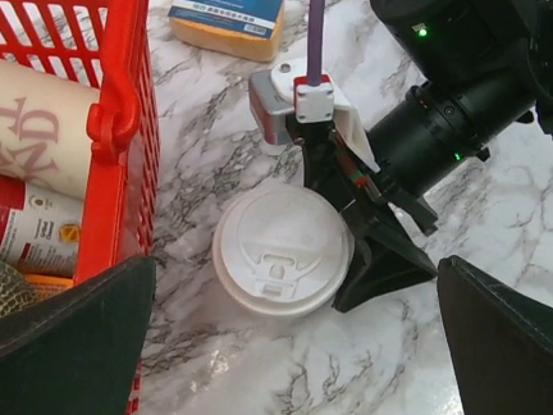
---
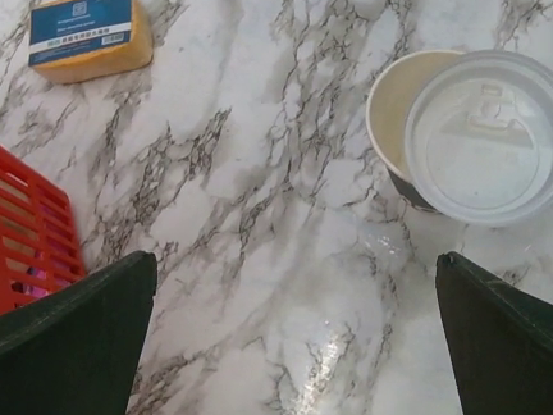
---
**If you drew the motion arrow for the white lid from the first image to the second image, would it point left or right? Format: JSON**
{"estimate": "right"}

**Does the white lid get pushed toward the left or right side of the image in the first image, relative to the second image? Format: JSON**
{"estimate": "left"}

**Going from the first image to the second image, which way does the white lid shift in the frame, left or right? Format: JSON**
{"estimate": "right"}

